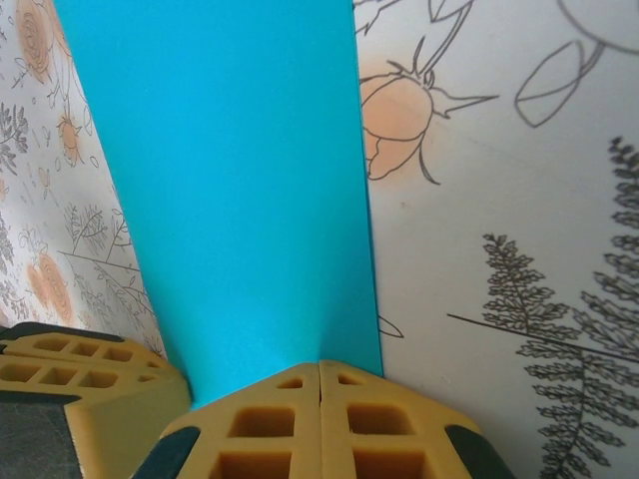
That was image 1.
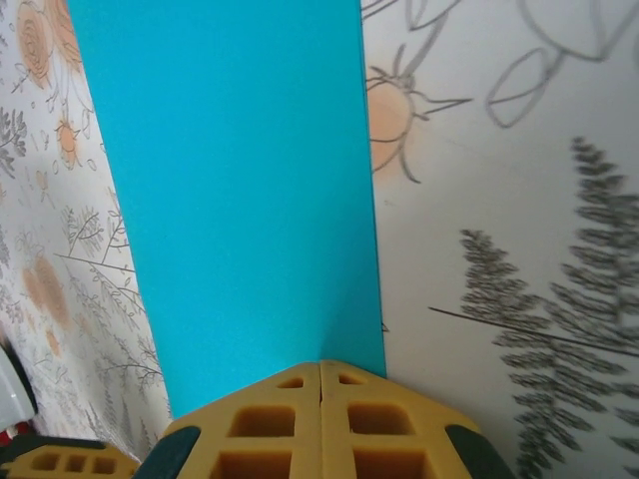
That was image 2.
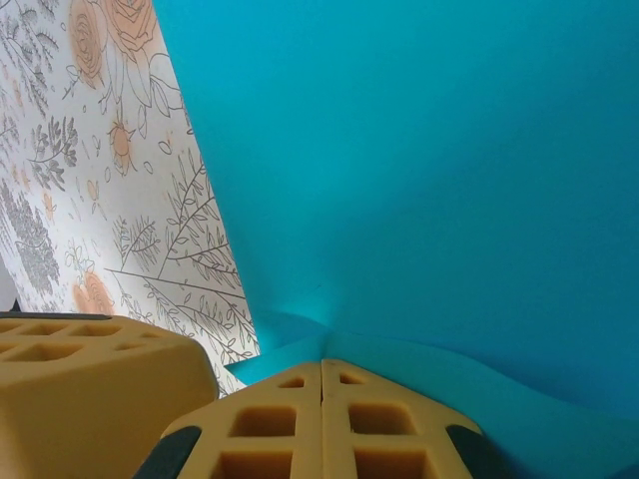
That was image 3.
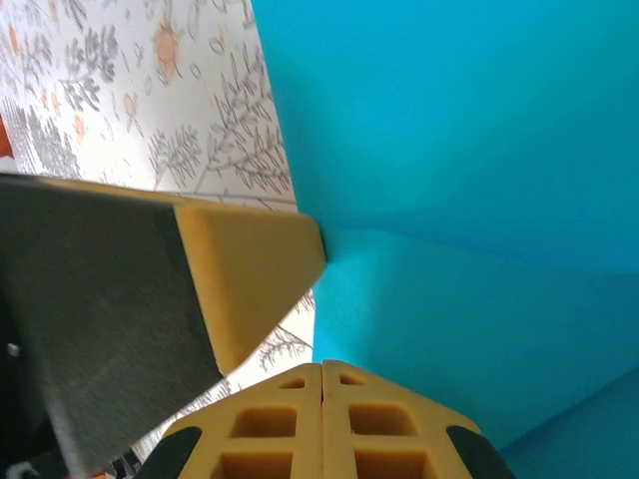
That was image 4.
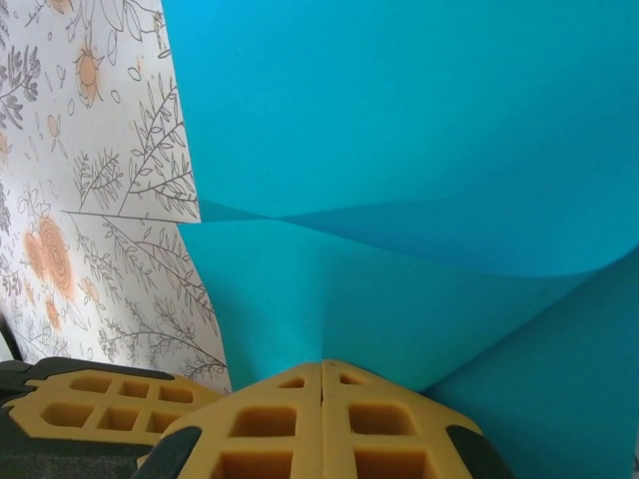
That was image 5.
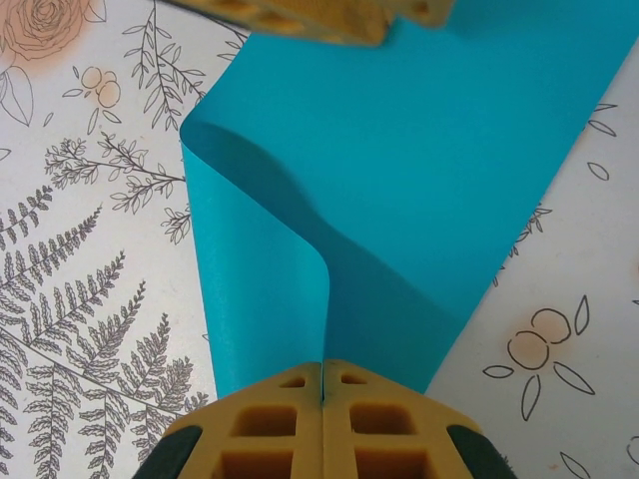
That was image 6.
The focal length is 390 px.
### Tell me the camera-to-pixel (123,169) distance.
129 mm from the camera.

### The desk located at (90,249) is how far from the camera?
Its depth is about 129 mm.

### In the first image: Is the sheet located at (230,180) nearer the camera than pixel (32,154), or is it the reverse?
The sheet located at (230,180), it seems.

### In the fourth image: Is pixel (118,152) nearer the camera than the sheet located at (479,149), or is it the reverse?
I'd say the sheet located at (479,149).

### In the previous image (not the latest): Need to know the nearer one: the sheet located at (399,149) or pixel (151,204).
It looks like the sheet located at (399,149) is nearer.

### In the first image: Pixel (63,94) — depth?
143 mm, roughly.

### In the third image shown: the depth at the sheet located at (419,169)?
The sheet located at (419,169) sits about 62 mm away.

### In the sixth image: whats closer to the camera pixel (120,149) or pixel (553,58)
Pixel (553,58) is closest.

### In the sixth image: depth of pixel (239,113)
Depth: 114 mm.

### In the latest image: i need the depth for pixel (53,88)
It's roughly 140 mm from the lens.

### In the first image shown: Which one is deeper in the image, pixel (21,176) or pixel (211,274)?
Pixel (21,176) is farther.

